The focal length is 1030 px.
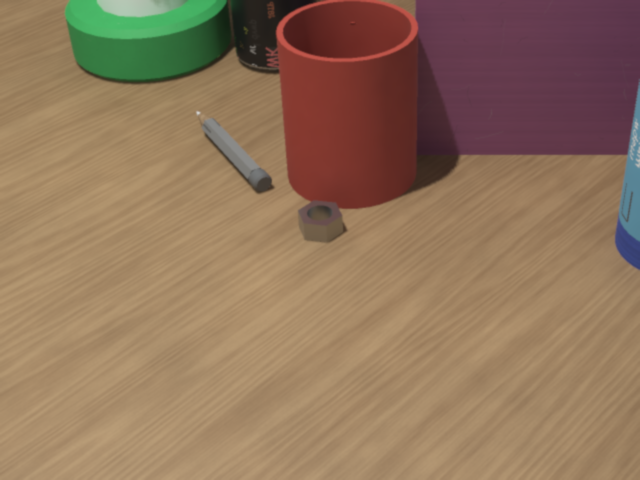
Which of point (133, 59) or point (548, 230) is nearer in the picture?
point (548, 230)

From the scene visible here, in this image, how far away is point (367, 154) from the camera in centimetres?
49.5

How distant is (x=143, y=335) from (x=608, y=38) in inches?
10.38

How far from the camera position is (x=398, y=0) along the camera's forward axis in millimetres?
705

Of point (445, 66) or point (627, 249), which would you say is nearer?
point (627, 249)

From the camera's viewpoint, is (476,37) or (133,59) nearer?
(476,37)

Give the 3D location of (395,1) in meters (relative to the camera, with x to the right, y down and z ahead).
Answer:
(0.052, -0.163, 0.704)

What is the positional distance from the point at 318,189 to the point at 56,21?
0.291m

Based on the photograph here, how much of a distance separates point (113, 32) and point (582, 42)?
27.3 cm

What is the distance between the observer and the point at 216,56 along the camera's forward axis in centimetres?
64.2

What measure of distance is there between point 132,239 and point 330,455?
0.556 ft

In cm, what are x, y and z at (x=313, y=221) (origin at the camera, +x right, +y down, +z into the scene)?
(-0.3, -0.9, 49.0)

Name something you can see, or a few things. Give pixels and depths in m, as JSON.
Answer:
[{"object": "mug", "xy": [349, 101], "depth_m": 0.476}]

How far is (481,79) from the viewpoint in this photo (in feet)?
1.706

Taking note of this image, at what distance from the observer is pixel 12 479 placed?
15.20 inches

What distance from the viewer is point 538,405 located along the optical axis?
40.3 centimetres

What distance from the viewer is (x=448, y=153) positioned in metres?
0.548

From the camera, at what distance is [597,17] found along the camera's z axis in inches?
19.49
